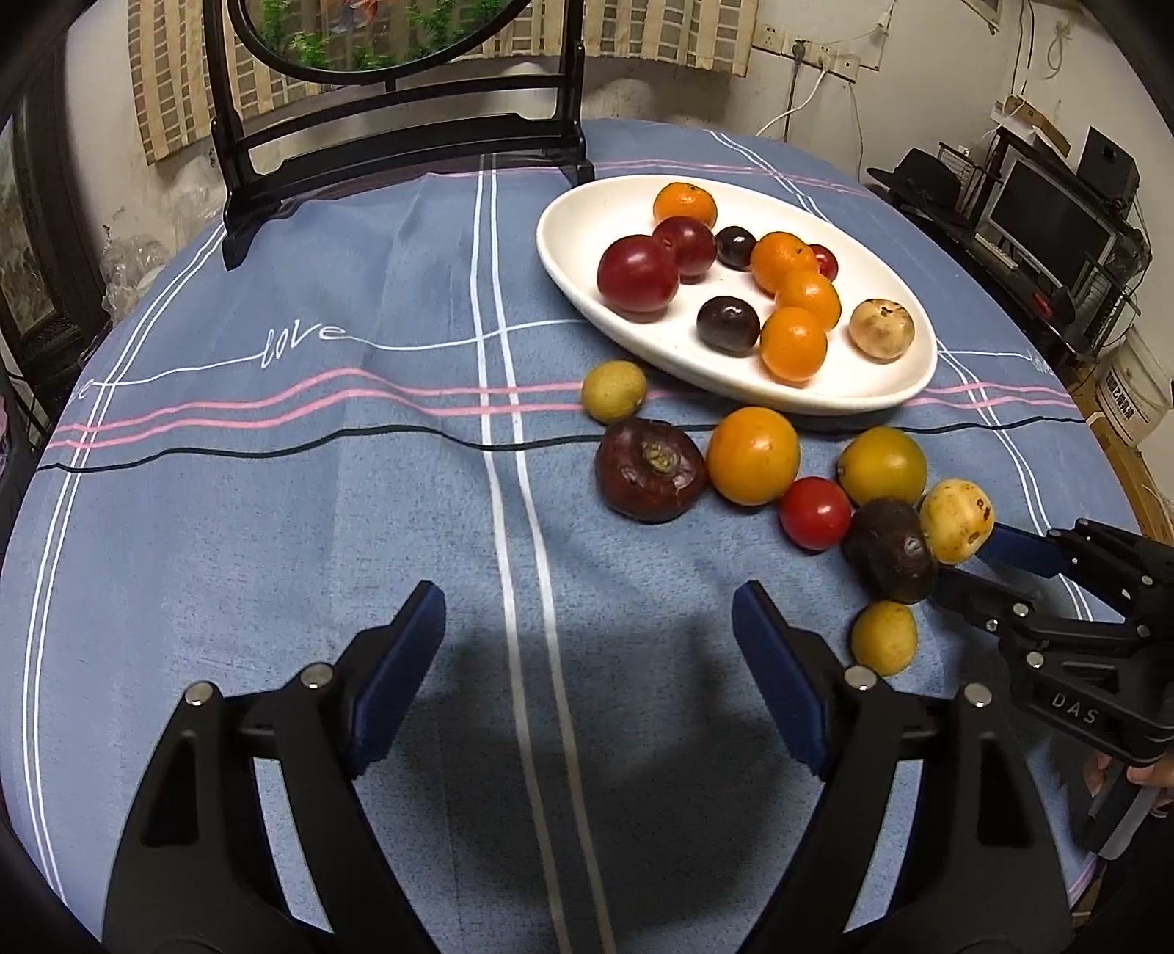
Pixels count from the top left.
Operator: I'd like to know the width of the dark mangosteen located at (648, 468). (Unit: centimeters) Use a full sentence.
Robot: Side to side, the width of the dark mangosteen located at (648, 468) is about 4.2 centimeters.
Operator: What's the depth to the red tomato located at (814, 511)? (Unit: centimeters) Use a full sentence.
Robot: The distance from the camera to the red tomato located at (814, 511) is 14.8 centimeters.
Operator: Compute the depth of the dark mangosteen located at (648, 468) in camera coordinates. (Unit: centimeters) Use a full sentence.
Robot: The camera is separated from the dark mangosteen located at (648, 468) by 15.9 centimeters.
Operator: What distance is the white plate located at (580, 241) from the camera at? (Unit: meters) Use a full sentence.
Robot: The white plate located at (580, 241) has a depth from the camera of 0.256 meters.
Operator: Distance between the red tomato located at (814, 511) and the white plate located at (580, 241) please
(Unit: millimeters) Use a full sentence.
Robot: As the crow flies, the red tomato located at (814, 511) to the white plate located at (580, 241) is 209 millimeters.
